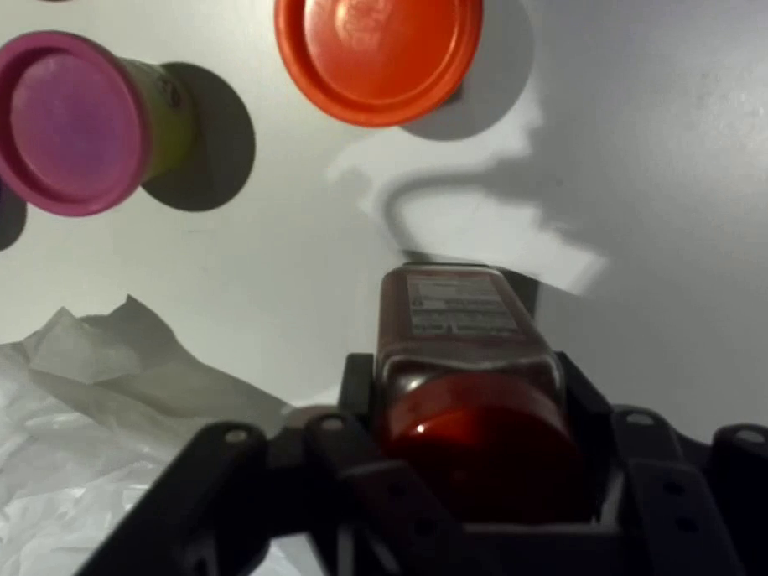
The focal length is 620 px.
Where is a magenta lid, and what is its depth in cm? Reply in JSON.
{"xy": [63, 111], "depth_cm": 17.6}
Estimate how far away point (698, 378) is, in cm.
21.8
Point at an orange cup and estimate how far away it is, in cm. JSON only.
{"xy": [376, 53], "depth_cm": 15.2}
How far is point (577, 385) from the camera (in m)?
0.15
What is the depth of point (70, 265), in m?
0.25
